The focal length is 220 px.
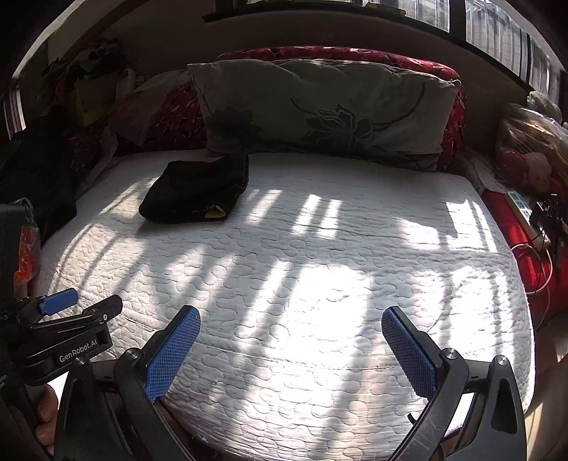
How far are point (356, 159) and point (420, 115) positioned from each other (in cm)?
20.1

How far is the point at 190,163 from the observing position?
38.0 cm

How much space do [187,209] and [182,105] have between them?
464mm

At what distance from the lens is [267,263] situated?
28.7 centimetres

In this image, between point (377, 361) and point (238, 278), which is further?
point (238, 278)

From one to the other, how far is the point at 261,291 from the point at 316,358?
10.4 centimetres

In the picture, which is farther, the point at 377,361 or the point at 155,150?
the point at 155,150

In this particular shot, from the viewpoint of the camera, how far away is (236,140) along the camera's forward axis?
1.671 feet

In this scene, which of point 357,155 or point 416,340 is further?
point 357,155

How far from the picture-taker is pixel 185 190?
0.326 m

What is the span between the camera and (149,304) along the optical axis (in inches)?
9.47

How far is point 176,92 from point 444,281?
85.3 centimetres

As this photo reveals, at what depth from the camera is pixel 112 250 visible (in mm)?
294

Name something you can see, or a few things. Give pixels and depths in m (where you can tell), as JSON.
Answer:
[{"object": "power strip", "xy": [521, 213]}, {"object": "grey floral pillow", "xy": [320, 114], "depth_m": 0.421}]

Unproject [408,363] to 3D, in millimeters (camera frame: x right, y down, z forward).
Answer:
(55, 56, 79)

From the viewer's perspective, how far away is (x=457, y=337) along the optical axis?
0.204m

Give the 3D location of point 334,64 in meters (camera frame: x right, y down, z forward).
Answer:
(0.102, -0.403, 0.359)

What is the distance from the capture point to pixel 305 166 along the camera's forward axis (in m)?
0.456
